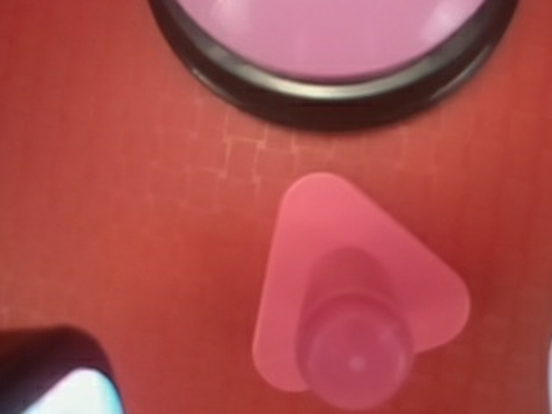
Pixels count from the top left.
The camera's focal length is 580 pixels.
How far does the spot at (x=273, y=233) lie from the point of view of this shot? roughly 5 in
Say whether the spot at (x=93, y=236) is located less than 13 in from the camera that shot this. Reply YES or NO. YES
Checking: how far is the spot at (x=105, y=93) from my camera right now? roughly 6 in
